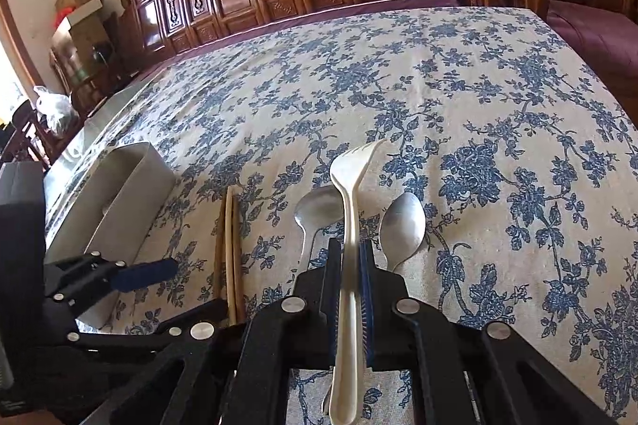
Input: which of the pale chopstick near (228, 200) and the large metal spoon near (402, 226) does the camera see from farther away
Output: the pale chopstick
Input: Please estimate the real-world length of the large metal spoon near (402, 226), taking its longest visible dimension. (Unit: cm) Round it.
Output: about 5 centimeters
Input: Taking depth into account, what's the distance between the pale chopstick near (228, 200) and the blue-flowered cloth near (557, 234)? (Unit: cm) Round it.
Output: about 26 centimeters
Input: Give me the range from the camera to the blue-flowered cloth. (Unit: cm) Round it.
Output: about 16 centimeters
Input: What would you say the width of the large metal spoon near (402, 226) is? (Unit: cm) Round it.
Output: about 3 centimeters
